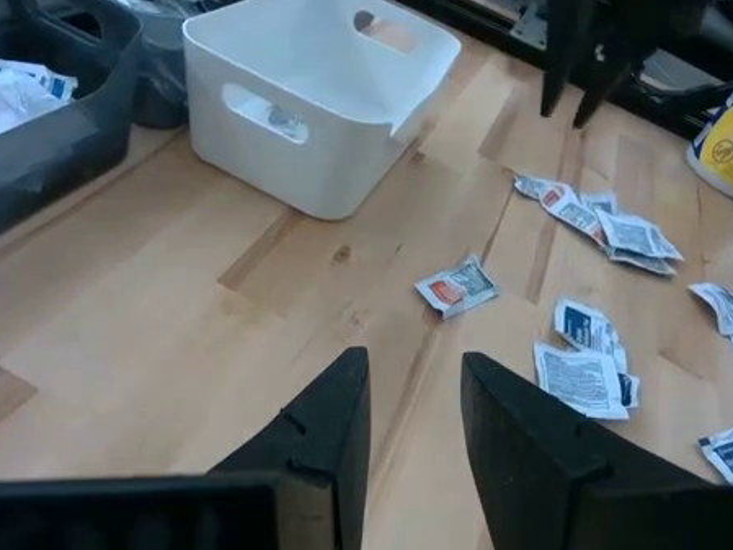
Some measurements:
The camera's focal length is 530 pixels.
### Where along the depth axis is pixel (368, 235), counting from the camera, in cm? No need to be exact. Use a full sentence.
Measured from the camera, pixel (368, 235) is 37 centimeters away.

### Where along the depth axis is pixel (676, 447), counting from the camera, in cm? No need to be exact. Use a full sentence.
Measured from the camera, pixel (676, 447) is 31 centimeters away.

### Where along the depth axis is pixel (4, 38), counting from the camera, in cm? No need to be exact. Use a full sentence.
Measured from the camera, pixel (4, 38) is 37 centimeters away.

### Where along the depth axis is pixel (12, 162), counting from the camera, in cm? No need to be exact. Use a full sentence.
Measured from the camera, pixel (12, 162) is 27 centimeters away.

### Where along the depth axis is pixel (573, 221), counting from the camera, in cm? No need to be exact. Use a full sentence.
Measured from the camera, pixel (573, 221) is 45 centimeters away.

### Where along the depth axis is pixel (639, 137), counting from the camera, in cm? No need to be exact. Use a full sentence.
Measured from the camera, pixel (639, 137) is 62 centimeters away.

